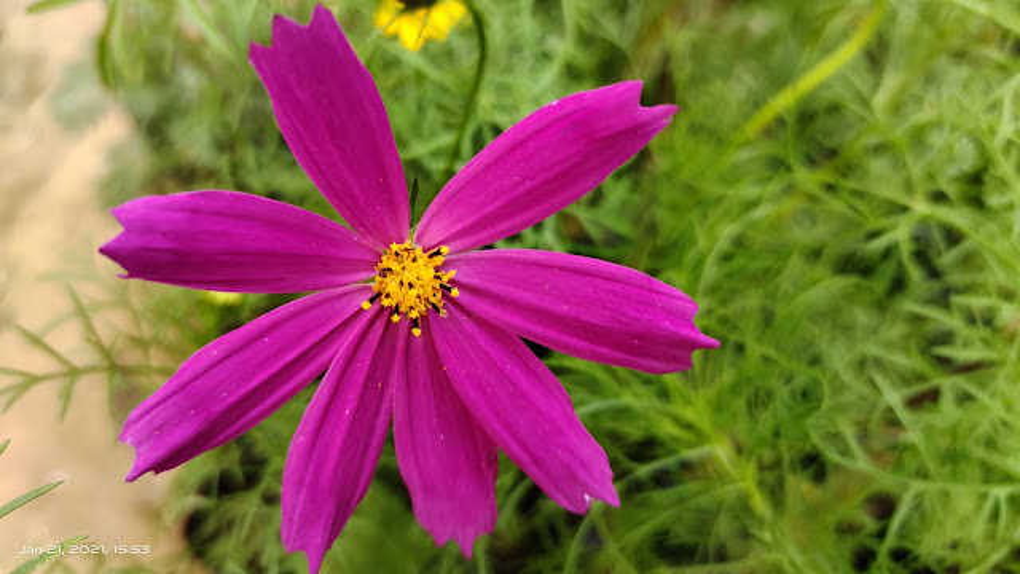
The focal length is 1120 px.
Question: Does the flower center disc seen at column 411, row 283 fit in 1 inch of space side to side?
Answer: Yes

